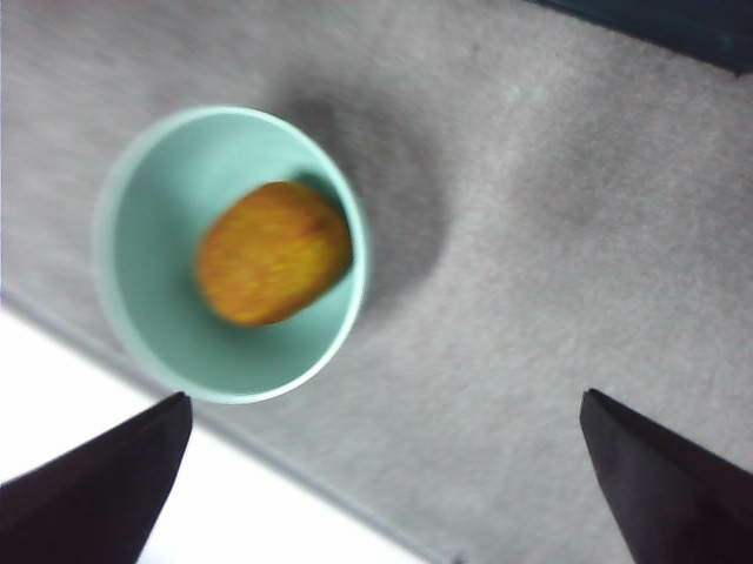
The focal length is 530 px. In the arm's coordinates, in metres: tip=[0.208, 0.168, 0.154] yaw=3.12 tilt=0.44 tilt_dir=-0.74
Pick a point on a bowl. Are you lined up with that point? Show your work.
Bowl: pixel (142, 235)
Spot straight below the gripper: (479, 324)
Gap right in the picture ≈ -0.148 m
Gap up in the picture ≈ 0.038 m
Picture right, in the arm's axes = (cos(yaw), sin(yaw)) = (cos(3.12), sin(3.12)) = (-1.000, 0.022)
Picture up, in the arm's axes = (-sin(yaw), cos(yaw)) = (-0.022, -1.000)
Move = gap right * picture right + gap up * picture up = -0.148 * (-1.000, 0.022) + 0.038 * (-0.022, -1.000) = (0.147, -0.041) m
Goal = tip + move = (0.208, 0.168) + (0.147, -0.041) = (0.355, 0.127) m
Length of the move = sqrt(0.147^2 + (-0.041)^2) = 0.153 m
Lined up (within 0.02 m)? 0.153 >= 0.02, so no
